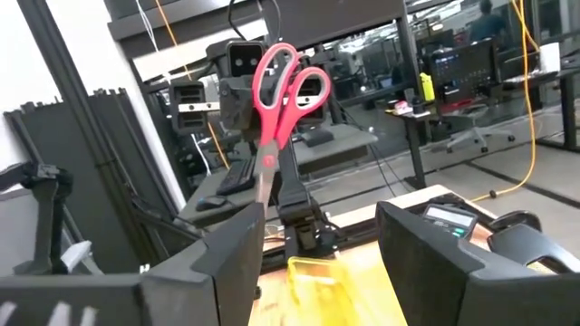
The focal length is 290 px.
Prompt: Check the photo: how much farther is point (384, 103) than point (500, 72)? Tell me briefly.
Response: 146 centimetres behind.

Prompt: Is point (450, 58) nearer to the point the photo was taken from than point (335, 211)? True or false?
Response: true

Prompt: Estimate the distance between the camera and point (53, 235). Tell me briefly.
Response: The depth is 65 centimetres.

Prompt: What is the depth value of point (43, 96)? Tell me briefly.
Response: Close to 267 centimetres.

Prompt: For this image, determine the depth of point (107, 91). Tell me briefly.
Response: Looks like 289 centimetres.

